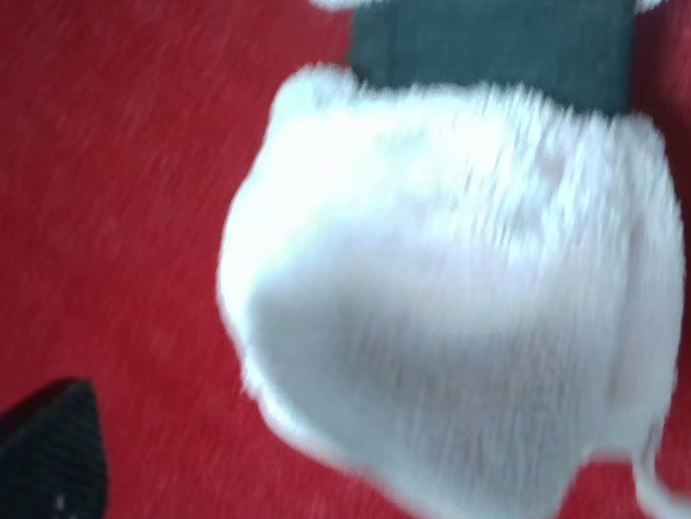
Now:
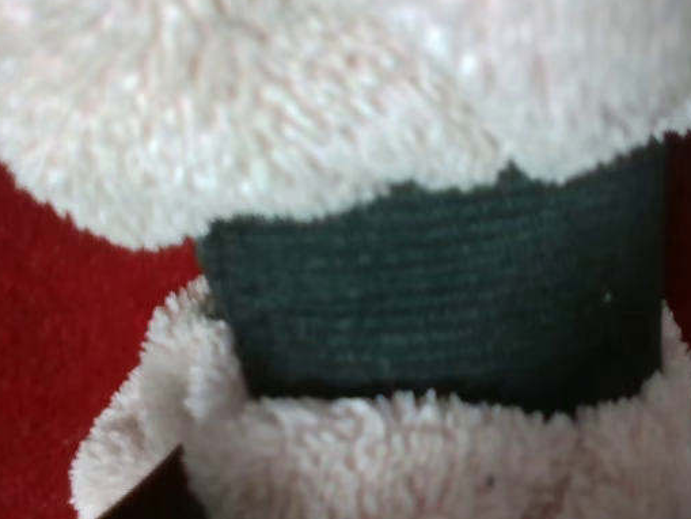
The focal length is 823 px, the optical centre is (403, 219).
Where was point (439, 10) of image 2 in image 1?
out of view
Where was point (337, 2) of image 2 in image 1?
out of view
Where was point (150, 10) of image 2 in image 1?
out of view
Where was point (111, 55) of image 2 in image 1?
out of view
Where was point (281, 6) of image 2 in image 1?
out of view
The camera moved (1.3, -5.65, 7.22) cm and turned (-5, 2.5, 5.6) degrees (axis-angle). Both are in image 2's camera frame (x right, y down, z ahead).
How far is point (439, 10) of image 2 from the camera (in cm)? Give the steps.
Same point in image 1: out of view, so can't triangulate
Depth ≈ 6.5 cm
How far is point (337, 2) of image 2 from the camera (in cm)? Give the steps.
Same point in image 1: out of view, so can't triangulate
Depth ≈ 6.6 cm
